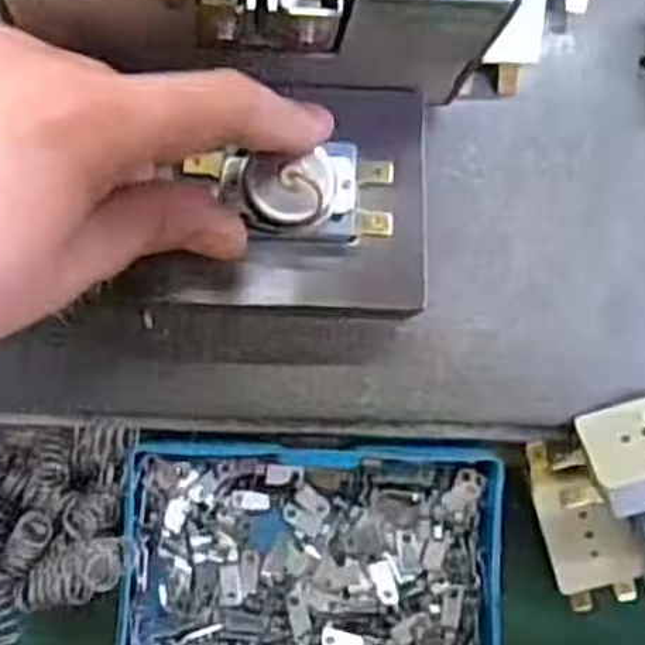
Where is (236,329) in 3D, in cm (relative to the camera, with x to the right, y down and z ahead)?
(-2.7, 0.2, 28.4)

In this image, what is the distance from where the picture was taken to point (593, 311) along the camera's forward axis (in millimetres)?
297

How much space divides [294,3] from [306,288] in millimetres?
81

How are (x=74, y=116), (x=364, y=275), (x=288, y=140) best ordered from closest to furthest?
(x=74, y=116) < (x=288, y=140) < (x=364, y=275)

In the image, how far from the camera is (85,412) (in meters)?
0.28

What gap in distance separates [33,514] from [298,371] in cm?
9.1

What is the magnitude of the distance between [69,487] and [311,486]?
0.08 m

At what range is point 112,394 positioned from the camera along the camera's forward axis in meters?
0.28

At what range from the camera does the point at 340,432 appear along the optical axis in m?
0.29

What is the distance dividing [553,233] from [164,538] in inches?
6.17

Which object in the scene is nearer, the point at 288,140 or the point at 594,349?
the point at 288,140

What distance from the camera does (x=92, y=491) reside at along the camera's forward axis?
0.28 m

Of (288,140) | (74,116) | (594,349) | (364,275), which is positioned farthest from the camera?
(594,349)

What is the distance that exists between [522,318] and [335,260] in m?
0.07

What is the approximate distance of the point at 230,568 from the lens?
0.30m

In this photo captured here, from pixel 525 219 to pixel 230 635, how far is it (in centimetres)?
16.2

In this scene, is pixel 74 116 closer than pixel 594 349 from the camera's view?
Yes

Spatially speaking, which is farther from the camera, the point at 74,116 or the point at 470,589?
the point at 470,589

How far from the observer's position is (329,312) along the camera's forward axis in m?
0.27

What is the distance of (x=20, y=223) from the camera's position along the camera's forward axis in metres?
0.19

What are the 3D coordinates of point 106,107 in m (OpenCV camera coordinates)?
(-0.046, -0.046, 0.193)

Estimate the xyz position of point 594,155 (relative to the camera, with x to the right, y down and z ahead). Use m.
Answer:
(0.090, -0.055, 0.302)

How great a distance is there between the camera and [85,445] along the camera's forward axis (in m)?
0.28
